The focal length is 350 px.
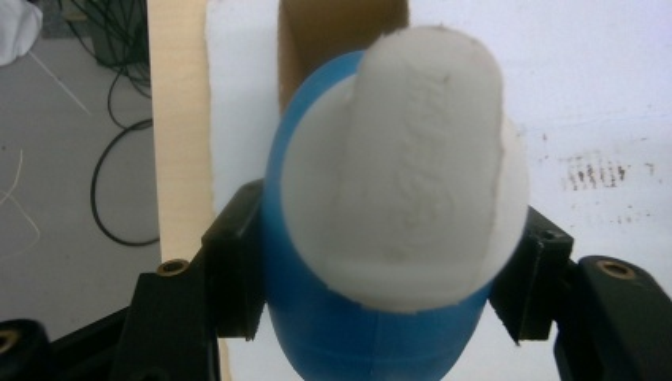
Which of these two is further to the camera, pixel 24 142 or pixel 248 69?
pixel 24 142

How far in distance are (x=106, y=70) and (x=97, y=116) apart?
0.532ft

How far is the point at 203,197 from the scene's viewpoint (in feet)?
1.451

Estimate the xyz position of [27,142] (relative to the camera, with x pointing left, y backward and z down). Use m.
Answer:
(1.075, -1.188, -0.170)

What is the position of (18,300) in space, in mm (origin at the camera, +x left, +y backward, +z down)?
(1086, -1167, 375)

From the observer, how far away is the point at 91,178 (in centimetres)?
116.4

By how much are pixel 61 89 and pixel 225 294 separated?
1500 millimetres

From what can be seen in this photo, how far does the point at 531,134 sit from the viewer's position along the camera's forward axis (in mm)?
403

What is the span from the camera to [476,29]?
41.3 cm

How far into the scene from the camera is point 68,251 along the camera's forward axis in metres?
1.160

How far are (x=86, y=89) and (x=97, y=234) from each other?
499mm

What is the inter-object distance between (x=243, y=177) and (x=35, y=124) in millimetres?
1224

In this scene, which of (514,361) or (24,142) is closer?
(514,361)

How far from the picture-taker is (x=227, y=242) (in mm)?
72

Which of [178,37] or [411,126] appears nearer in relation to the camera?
[411,126]

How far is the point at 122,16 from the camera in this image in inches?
44.60

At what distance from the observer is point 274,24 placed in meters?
0.436
